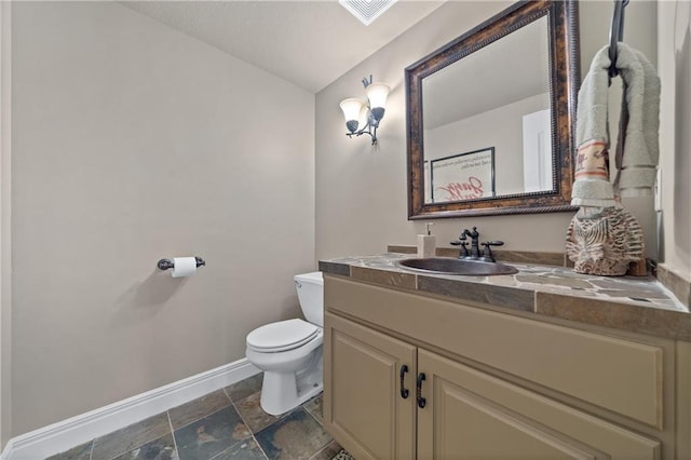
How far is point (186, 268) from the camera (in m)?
1.510
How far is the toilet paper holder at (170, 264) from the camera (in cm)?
148.7
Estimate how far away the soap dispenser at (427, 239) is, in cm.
131.9
